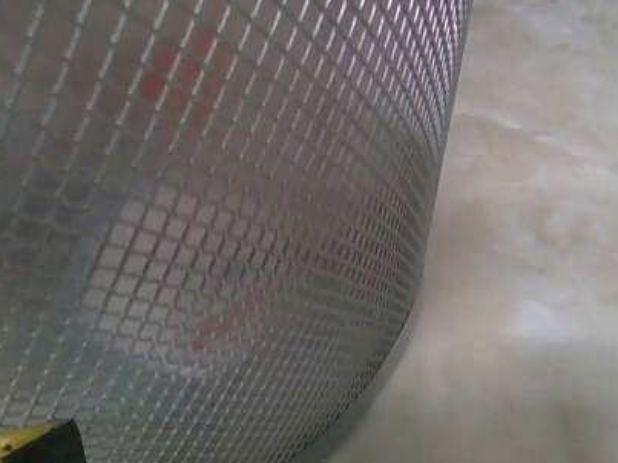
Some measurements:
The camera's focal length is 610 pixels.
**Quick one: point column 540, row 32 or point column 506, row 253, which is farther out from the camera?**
point column 540, row 32

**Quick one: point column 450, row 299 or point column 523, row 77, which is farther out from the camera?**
point column 523, row 77

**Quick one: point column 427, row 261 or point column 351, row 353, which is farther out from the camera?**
point column 427, row 261

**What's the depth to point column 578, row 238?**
about 21.9cm

